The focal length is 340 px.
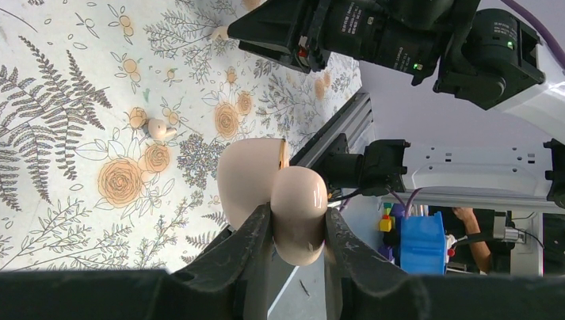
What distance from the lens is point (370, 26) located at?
0.319 metres

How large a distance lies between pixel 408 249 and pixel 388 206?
135 millimetres

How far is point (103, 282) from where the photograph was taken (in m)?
0.034

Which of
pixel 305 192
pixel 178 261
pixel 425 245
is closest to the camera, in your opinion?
pixel 305 192

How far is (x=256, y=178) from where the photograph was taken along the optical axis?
138 mm

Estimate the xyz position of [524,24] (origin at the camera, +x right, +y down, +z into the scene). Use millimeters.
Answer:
(230, -129, 312)

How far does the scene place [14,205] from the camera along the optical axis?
0.228 meters

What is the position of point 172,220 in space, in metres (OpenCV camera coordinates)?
(-0.106, 0.059, 0.335)

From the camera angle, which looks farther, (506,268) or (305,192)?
(506,268)

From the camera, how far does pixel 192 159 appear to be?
1.170 feet

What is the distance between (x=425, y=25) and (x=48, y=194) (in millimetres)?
317

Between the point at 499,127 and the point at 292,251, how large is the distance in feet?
2.638

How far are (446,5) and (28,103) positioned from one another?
1.029 feet

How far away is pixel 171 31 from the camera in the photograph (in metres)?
0.336

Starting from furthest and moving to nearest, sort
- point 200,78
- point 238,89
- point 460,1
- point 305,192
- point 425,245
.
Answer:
point 425,245 → point 238,89 → point 200,78 → point 460,1 → point 305,192

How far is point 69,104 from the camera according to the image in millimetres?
257

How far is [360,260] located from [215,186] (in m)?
0.315

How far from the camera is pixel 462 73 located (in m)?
0.296

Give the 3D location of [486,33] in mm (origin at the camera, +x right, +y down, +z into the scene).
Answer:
(184, -114, 298)

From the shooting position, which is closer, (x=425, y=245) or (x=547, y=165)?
(x=547, y=165)

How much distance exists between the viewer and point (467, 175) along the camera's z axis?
0.472 metres

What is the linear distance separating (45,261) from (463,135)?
83.0 cm

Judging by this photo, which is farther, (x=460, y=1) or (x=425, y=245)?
(x=425, y=245)
